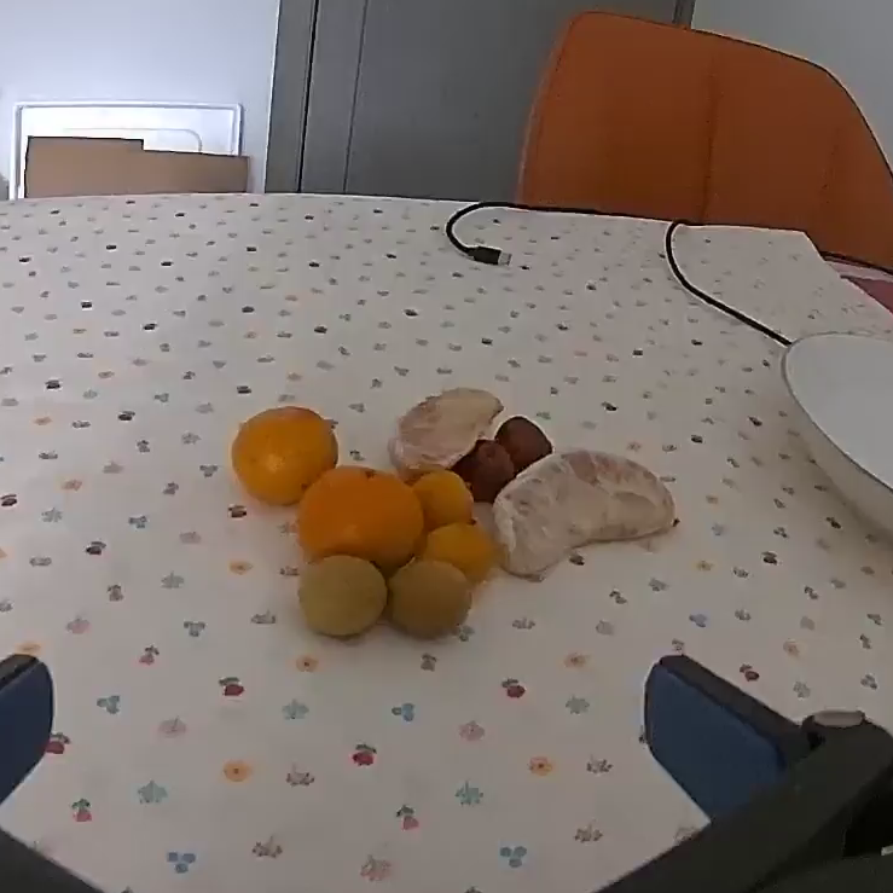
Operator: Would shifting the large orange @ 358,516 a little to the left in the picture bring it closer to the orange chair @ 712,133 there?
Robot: no
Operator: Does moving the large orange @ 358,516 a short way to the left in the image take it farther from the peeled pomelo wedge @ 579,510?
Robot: yes
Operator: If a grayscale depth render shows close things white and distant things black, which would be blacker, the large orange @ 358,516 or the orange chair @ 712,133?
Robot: the orange chair
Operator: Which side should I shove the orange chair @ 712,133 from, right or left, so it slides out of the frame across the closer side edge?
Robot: left
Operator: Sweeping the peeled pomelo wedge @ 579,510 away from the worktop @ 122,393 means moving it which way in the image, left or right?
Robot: right
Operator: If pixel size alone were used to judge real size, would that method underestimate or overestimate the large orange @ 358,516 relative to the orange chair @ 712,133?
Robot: overestimate
